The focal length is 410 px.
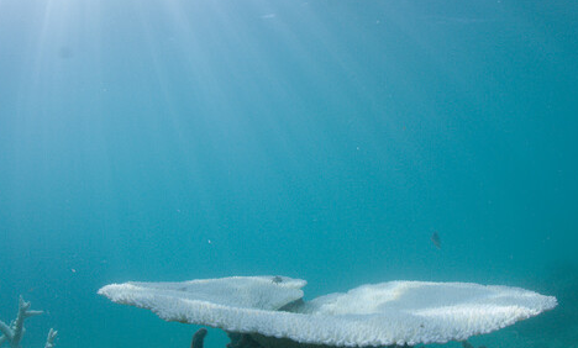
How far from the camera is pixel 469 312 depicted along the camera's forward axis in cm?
281

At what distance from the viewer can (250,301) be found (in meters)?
3.77

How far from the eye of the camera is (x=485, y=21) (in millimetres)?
34001

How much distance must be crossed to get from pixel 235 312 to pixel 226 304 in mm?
675

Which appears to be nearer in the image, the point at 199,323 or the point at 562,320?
the point at 199,323

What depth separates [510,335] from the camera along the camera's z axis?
21037 mm

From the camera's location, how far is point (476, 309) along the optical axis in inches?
116

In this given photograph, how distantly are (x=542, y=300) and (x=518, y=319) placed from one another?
1.91 feet

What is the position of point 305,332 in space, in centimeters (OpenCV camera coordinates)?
(10, 97, 246)

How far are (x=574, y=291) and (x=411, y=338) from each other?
2515cm

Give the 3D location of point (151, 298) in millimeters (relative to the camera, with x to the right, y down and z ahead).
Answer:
(-985, 892, 2892)

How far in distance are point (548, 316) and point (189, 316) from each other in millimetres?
22911

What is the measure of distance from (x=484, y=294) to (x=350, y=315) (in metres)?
1.49

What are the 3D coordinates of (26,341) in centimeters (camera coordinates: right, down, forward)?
(-2928, 1874, 4510)

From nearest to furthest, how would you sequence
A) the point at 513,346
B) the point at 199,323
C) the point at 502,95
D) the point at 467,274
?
the point at 199,323, the point at 513,346, the point at 467,274, the point at 502,95

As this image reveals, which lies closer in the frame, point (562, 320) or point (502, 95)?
point (562, 320)

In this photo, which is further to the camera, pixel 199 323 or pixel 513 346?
pixel 513 346

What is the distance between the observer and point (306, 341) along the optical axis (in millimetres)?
2423

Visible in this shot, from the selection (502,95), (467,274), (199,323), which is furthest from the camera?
(502,95)

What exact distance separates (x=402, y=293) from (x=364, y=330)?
1.78m

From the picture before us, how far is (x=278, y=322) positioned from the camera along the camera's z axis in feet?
8.26

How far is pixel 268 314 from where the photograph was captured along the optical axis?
2722 mm

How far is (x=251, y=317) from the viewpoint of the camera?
259cm
